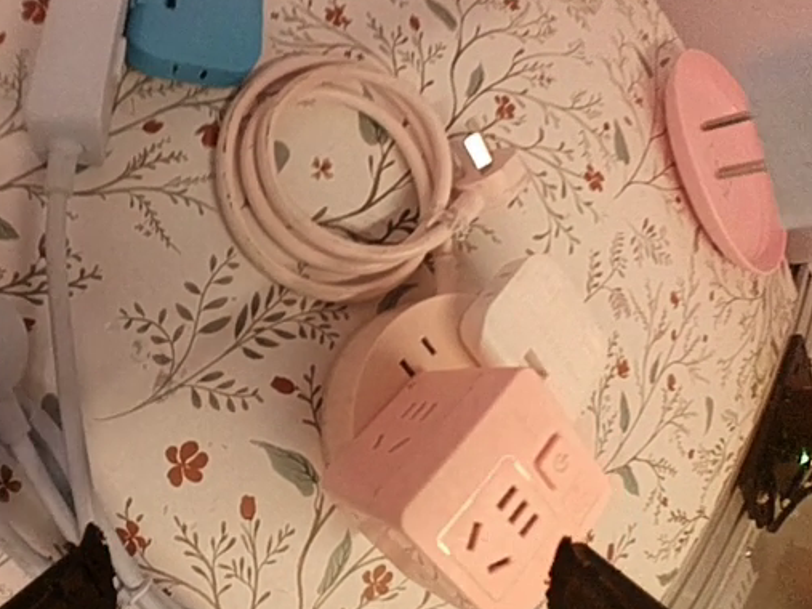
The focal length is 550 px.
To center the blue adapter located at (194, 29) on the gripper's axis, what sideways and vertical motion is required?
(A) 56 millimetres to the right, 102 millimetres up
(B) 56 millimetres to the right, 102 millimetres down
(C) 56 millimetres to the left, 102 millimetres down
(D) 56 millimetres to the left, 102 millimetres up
D
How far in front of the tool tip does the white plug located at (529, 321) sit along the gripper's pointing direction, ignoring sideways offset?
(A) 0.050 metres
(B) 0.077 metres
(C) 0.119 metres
C
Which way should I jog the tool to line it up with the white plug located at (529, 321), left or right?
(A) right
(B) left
A
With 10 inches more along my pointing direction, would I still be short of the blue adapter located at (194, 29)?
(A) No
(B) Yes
A
